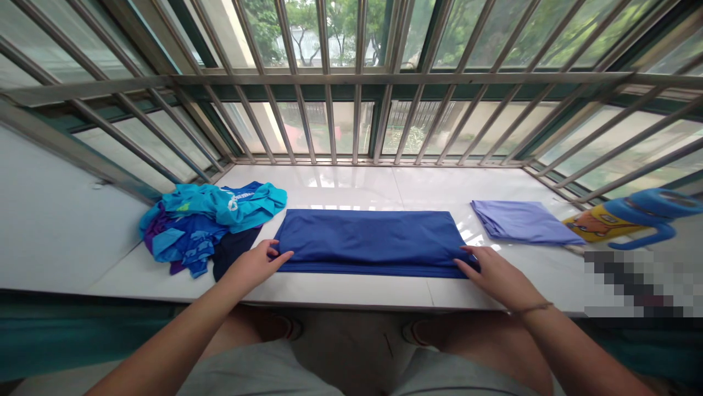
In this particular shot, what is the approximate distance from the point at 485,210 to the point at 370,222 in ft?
1.332

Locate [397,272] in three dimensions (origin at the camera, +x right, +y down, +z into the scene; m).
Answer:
(0.128, 0.266, 0.428)

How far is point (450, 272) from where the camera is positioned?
0.421 m

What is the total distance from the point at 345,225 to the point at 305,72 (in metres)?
0.628

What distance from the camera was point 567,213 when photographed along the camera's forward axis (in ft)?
2.080

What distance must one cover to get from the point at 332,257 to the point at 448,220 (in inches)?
15.43

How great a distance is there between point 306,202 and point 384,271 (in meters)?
0.841

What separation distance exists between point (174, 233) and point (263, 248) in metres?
0.274

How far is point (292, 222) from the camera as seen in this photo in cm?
55.8

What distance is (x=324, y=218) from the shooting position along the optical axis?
55.9 centimetres

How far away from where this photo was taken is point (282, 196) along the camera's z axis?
63.8cm

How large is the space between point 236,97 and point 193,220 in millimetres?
562

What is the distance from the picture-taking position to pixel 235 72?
1.702ft

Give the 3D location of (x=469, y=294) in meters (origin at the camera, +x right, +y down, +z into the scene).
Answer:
(0.283, 0.311, 0.391)

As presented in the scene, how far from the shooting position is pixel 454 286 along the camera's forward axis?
1.329 ft

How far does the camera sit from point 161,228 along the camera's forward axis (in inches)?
18.89

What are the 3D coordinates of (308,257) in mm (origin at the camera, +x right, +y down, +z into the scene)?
(-101, 227, 455)

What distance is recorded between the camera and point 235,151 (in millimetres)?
856
